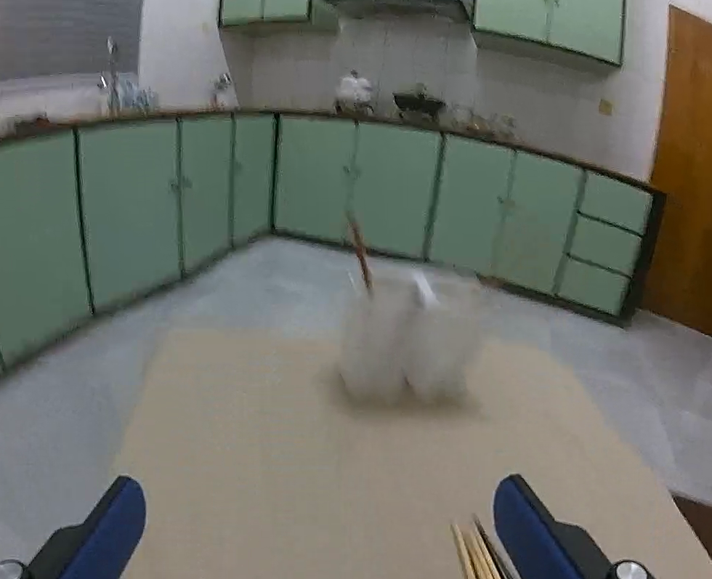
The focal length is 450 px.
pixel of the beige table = (289, 540)
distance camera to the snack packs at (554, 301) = Snack packs not found.
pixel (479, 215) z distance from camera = 224.0 centimeters.
